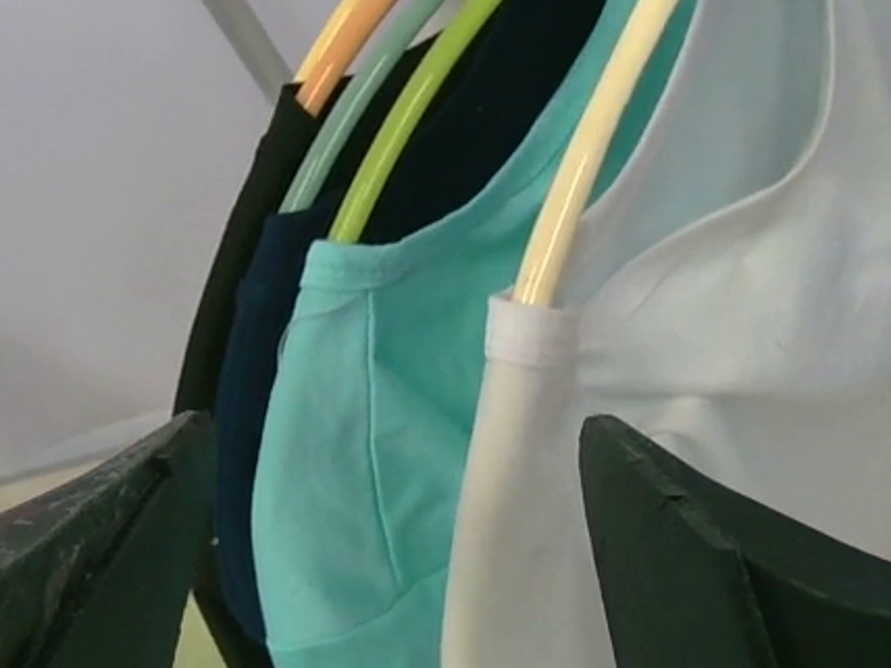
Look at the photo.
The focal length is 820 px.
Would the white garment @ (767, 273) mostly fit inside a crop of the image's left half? no
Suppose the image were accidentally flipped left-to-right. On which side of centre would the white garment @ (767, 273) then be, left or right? left
